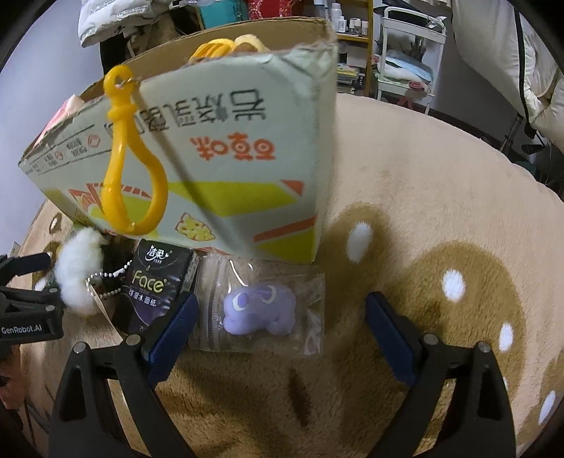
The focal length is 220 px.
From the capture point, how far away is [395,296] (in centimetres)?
11.0

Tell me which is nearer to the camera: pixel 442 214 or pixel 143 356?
pixel 143 356

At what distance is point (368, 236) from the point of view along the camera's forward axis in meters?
0.132

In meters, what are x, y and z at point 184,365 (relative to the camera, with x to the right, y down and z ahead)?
(-0.058, 0.079, 0.104)

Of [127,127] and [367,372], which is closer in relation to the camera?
[127,127]

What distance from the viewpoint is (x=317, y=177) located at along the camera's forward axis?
0.212 ft

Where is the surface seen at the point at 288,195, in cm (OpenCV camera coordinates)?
(0.3, -1.3, 7.2)

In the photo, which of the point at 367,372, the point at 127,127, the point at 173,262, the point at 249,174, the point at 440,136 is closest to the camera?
the point at 127,127

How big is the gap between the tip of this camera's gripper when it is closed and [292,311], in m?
0.019

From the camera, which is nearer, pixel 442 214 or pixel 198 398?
pixel 198 398

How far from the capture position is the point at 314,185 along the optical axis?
6.7 cm

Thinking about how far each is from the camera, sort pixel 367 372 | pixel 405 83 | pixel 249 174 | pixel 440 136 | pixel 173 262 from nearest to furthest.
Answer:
pixel 249 174
pixel 367 372
pixel 173 262
pixel 440 136
pixel 405 83

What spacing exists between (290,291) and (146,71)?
0.240 meters

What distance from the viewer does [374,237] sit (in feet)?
0.428

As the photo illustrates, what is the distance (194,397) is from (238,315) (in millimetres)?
62

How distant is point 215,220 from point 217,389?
9.4 cm

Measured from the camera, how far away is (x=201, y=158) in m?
0.060

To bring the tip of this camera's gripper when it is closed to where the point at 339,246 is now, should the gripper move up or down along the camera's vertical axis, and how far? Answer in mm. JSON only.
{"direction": "up", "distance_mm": 29}

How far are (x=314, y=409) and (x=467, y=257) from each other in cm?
14.0

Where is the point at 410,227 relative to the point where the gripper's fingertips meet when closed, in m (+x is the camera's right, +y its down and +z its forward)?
(0.087, -0.041, 0.001)

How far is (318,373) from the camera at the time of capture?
0.096 meters

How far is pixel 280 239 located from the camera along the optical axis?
10.1 cm

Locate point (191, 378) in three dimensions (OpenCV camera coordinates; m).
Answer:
(-0.053, 0.085, 0.100)

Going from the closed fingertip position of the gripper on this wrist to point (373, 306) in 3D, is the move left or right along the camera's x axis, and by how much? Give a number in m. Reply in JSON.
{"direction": "right", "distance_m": 0.045}

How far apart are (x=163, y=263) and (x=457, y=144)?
30.8 centimetres

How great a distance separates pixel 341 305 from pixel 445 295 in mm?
70

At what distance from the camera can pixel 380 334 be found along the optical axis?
86 millimetres
